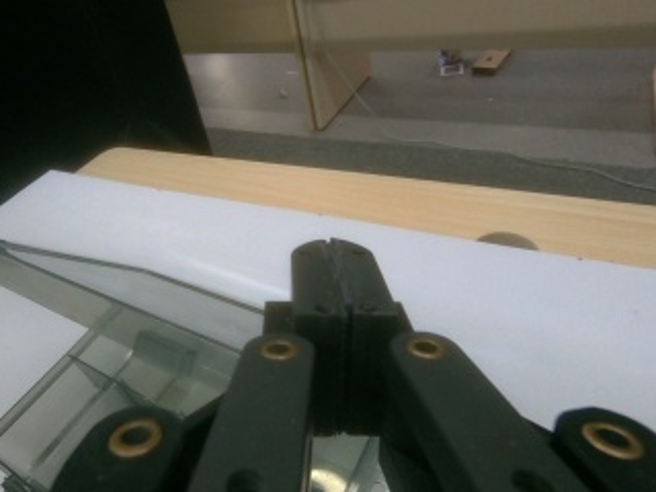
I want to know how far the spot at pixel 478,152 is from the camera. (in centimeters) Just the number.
163.2
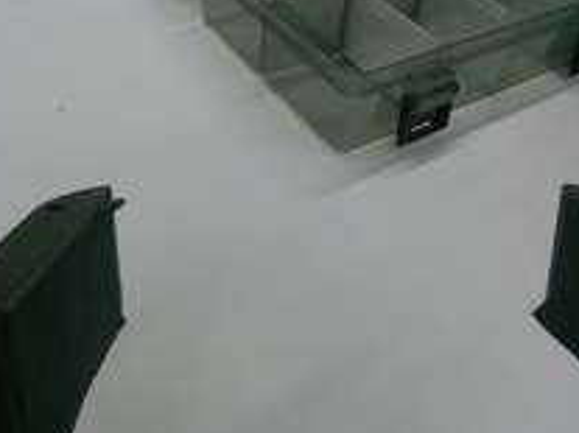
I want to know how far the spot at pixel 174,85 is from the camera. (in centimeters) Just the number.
28.0
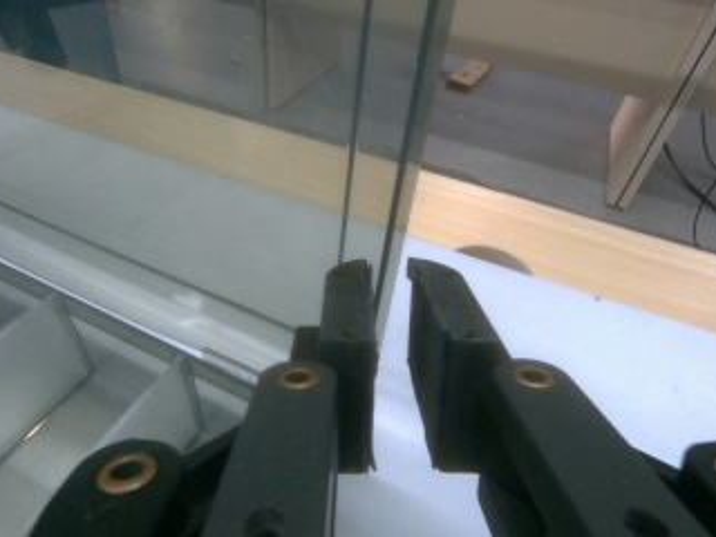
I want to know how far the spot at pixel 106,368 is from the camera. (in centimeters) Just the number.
17.3
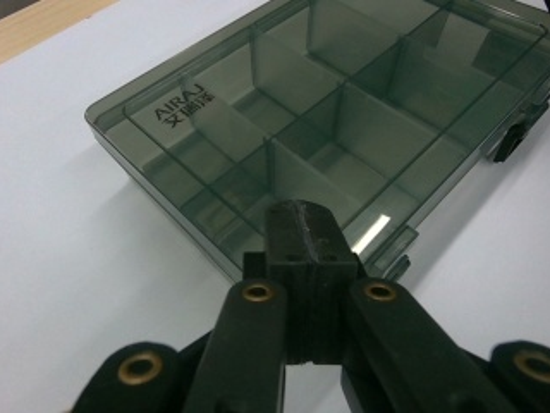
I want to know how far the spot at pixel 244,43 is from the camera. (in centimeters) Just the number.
20.5
